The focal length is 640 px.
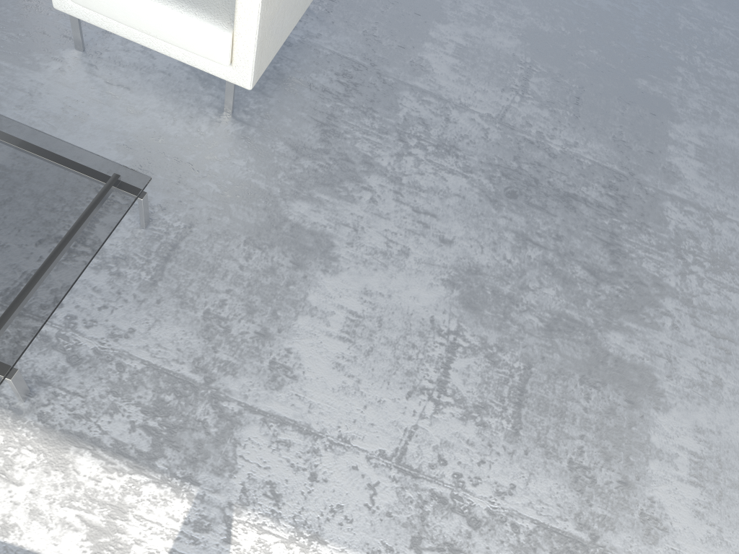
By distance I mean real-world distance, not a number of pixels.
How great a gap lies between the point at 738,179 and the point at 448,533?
217cm

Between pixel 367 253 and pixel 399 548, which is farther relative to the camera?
pixel 367 253

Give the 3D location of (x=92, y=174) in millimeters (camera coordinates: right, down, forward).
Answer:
(-811, -301, 1872)

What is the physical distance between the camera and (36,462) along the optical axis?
1.61 m

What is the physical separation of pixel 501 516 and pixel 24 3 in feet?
8.15

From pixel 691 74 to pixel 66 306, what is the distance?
3102 mm

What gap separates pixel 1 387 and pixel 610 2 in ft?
11.1

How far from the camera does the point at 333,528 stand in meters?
1.70

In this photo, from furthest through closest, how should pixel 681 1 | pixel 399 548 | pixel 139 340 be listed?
pixel 681 1 > pixel 139 340 > pixel 399 548

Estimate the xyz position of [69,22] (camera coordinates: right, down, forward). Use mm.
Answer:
(-1140, -970, 2433)

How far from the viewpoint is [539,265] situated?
2348mm

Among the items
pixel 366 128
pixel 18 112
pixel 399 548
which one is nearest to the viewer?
pixel 399 548

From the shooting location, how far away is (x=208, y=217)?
6.95 feet

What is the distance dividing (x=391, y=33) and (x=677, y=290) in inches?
63.9

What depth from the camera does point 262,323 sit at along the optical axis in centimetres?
196

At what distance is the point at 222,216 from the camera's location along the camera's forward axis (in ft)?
7.00

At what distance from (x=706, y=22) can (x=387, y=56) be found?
6.70 feet

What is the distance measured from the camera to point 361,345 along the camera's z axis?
2.00 meters

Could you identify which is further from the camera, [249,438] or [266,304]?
[266,304]

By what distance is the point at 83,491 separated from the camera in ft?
5.25

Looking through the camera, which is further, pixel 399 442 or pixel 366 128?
pixel 366 128

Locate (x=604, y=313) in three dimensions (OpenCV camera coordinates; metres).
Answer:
(0.85, 0.13, 2.30)

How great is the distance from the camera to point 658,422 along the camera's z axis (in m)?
2.11
